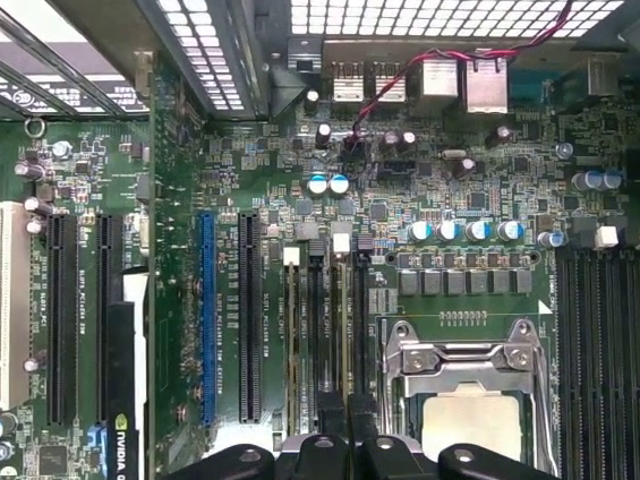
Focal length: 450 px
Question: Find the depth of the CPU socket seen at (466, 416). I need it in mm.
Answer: I'd estimate 195 mm.

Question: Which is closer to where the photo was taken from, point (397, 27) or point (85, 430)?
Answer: Point (397, 27) is nearer the lens.

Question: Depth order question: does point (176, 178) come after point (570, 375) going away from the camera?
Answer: no

